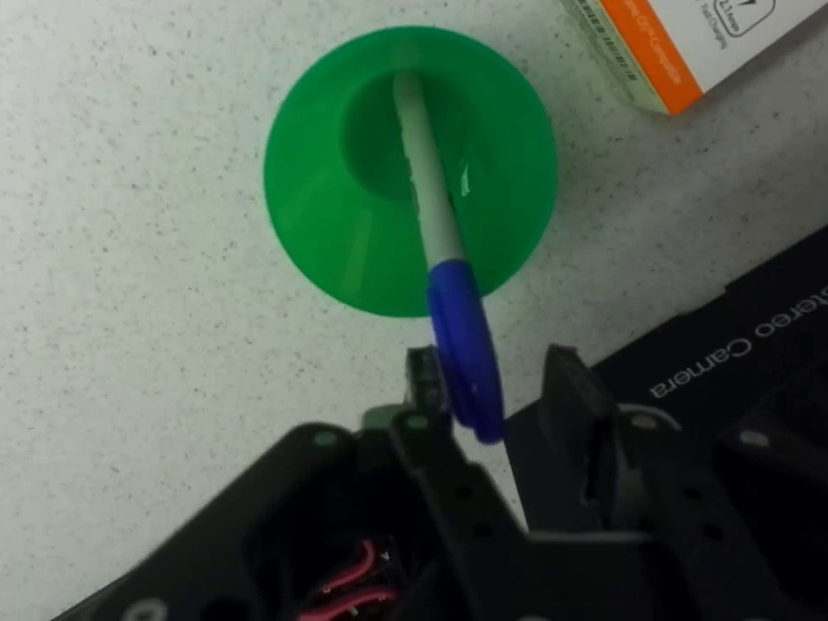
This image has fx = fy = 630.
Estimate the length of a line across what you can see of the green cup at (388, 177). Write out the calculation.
Physical size ≈ 7.6 cm
Opposite edges: (271, 219), (548, 121)
Apparent size = √((548 − 271)² + (219 − 121)²) = 294 px
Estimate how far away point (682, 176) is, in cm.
24.2
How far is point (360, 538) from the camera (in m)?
0.121
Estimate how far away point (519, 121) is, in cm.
16.4
